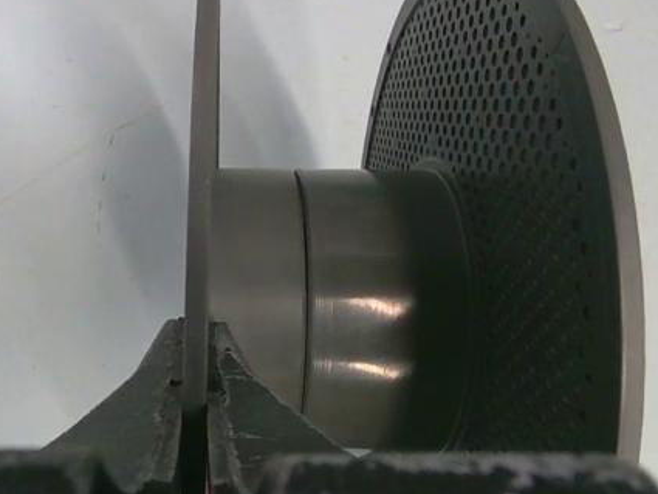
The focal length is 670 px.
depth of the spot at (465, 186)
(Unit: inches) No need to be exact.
About 7 inches.
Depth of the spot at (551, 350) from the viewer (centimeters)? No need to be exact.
Its depth is about 13 centimeters.
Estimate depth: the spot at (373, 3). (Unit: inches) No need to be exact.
13 inches from the camera.
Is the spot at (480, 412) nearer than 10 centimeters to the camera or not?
no
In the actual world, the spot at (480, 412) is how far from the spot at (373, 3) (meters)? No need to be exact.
Best guess: 0.24 meters.
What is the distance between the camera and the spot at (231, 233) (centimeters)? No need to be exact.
About 16 centimeters from the camera.
